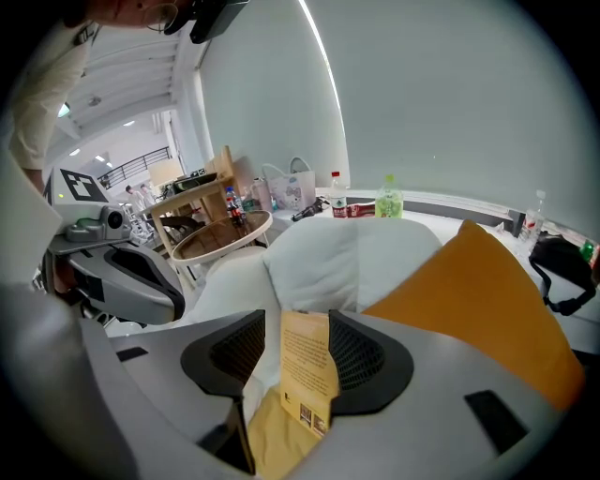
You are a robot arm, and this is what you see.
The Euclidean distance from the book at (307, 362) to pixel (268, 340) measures 0.130 m.
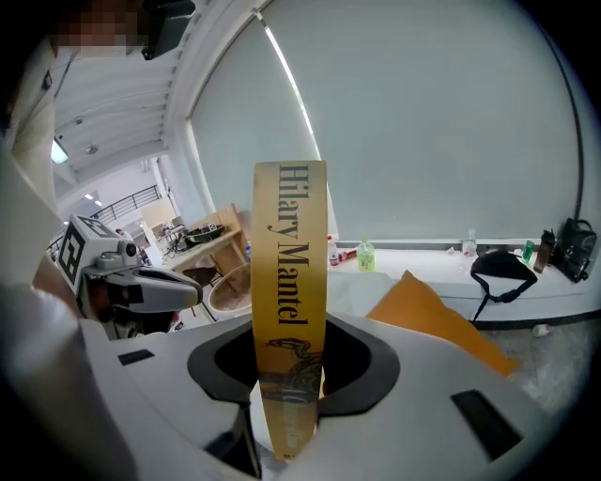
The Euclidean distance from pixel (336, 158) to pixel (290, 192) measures 0.882 m.
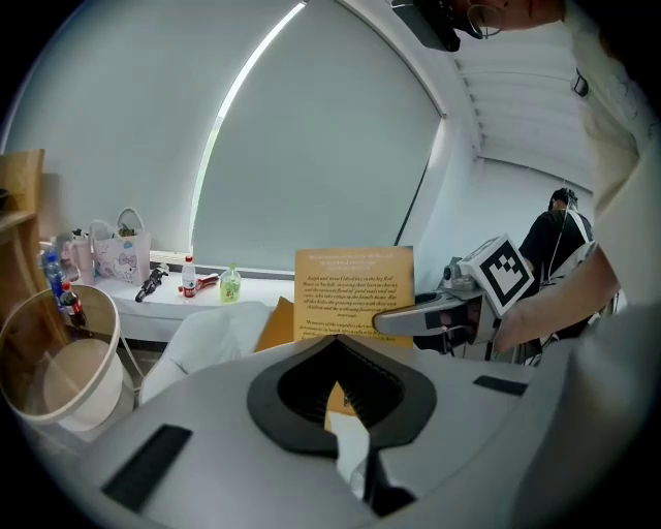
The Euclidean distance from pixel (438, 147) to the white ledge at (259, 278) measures 2.214 m.
